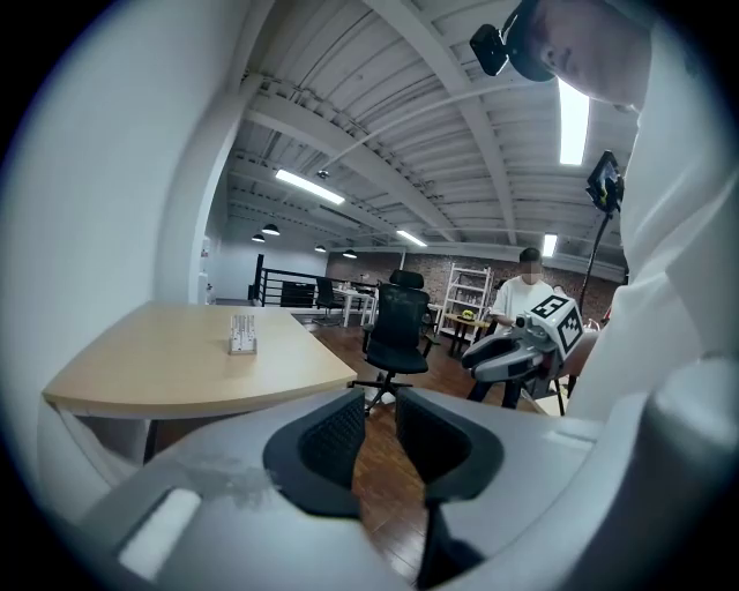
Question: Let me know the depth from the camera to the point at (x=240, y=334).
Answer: Roughly 2 ft.

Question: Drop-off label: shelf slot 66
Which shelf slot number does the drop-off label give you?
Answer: The drop-off label gives shelf slot 66.

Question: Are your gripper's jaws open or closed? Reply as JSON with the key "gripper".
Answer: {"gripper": "open"}

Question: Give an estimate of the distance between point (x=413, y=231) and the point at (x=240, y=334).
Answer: ~15 ft

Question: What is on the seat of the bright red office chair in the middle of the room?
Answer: The office chair in the middle of the room is black, not red, and its seat looks empty.

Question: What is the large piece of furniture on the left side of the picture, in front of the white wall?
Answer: A wooden-topped table

